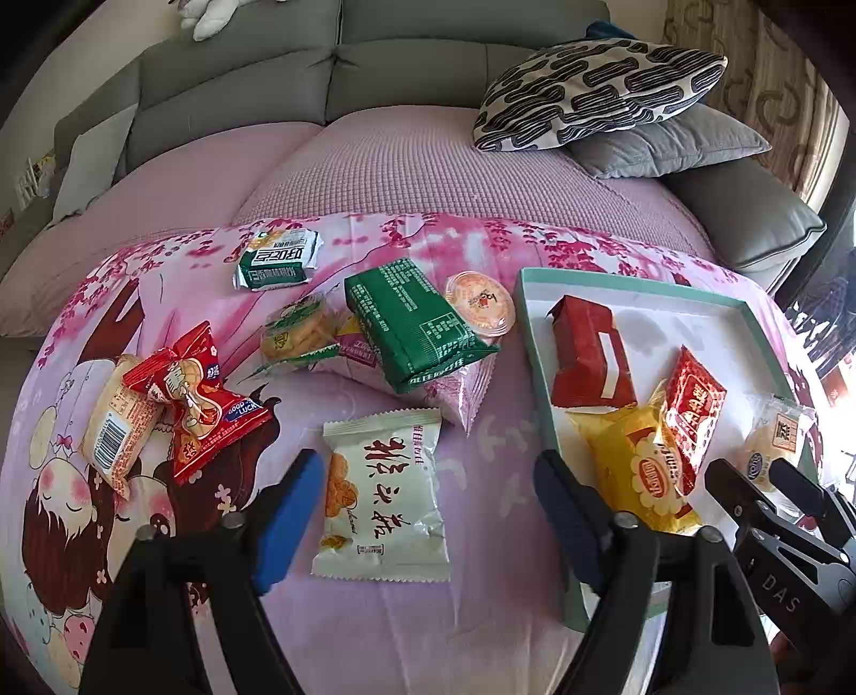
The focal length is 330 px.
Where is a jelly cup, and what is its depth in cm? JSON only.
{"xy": [478, 301], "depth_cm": 19.8}
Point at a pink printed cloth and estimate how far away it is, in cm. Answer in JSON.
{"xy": [374, 630], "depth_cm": 12.2}
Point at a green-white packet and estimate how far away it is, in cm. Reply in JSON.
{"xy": [279, 260], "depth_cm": 22.6}
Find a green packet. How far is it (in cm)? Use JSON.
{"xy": [412, 320], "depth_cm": 15.8}
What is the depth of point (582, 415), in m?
0.166
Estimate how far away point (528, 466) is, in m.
0.173
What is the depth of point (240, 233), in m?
0.291
